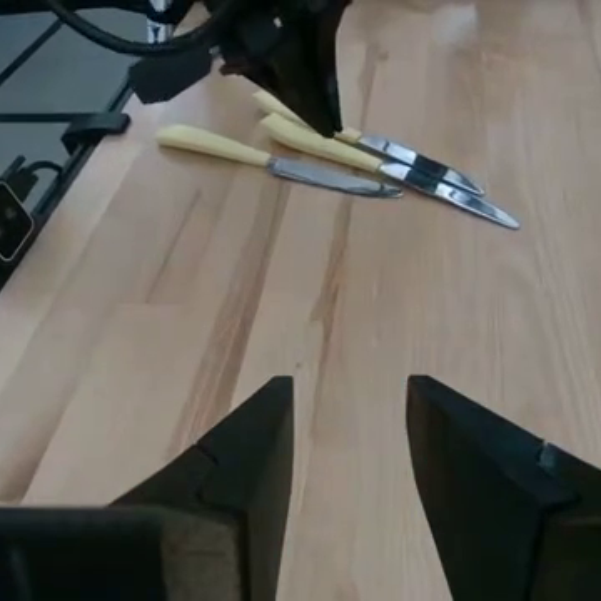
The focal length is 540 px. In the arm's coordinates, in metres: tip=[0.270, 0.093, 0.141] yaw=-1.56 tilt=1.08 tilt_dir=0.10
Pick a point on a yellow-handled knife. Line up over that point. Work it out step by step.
Yellow-handled knife: pixel (391, 169)
Spot straight below the gripper: (380, 581)
Error right in the image: about 0.035 m
Error up in the image: about 0.267 m
Image right, in the arm's axes = (cos(yaw), sin(yaw)) = (cos(-1.56), sin(-1.56)) = (0.011, -1.000)
Image up, in the arm's axes = (-sin(yaw), cos(yaw)) = (1.000, 0.011)
Move = error right * image right + error up * image up = 0.035 * (0.011, -1.000) + 0.267 * (1.000, 0.011) = (0.267, -0.032) m
Target = tip + move = (0.270, 0.093) + (0.267, -0.032) = (0.537, 0.061) m
Length of the move = sqrt(0.267^2 + (-0.032)^2) = 0.269 m
Lined up before the move (within 0.02 m)? 0.269 >= 0.02, so no
